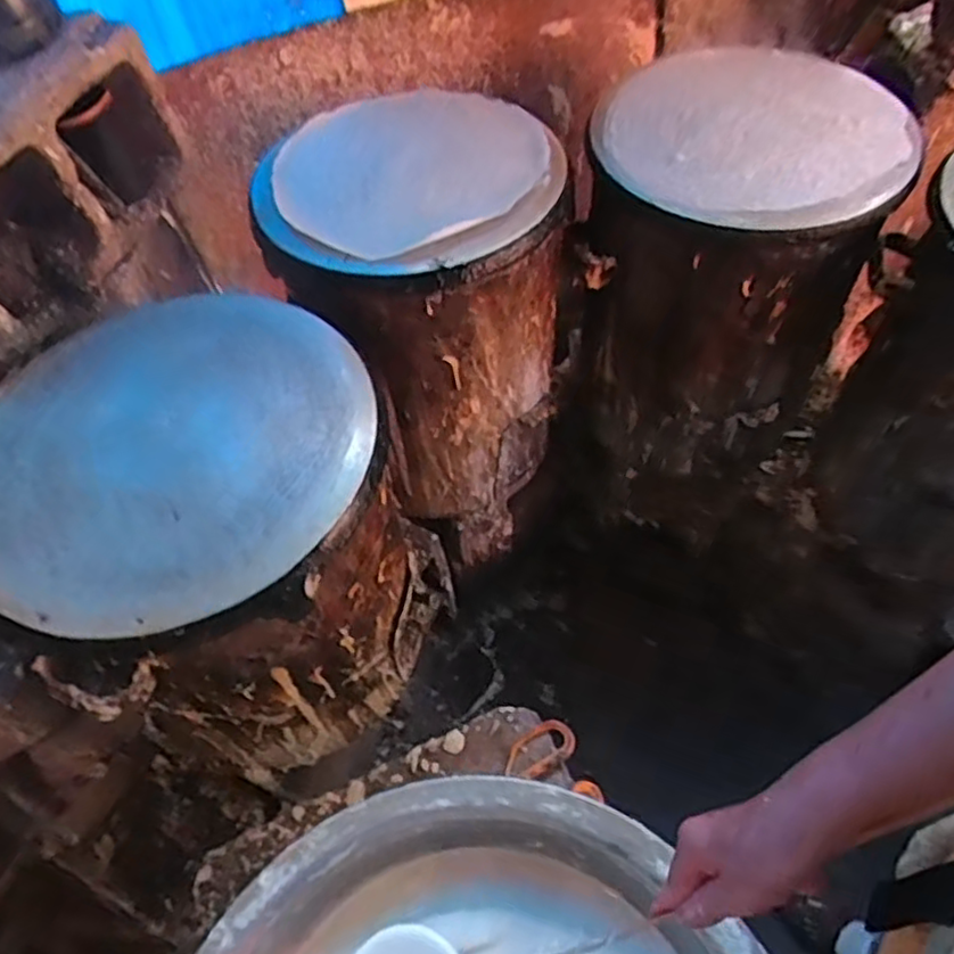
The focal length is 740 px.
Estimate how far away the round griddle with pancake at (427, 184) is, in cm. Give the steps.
Edges: (251, 210), (565, 157)
Physical span ≈ 38.1 cm
Span in the image = √((565 − 251)² + (210 − 157)²) = 318 px
Depth = focal length × physical span ÷ span in the image = 740 × 38.1 ÷ 318 = 88.7 cm
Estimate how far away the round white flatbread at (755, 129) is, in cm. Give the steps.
Edges: (589, 126), (922, 152)
Physical span ≈ 41.2 cm
Span in the image = √((922 − 589)² + (152 − 126)²) = 334 px
Depth = focal length × physical span ÷ span in the image = 740 × 41.2 ÷ 334 = 91.3 cm
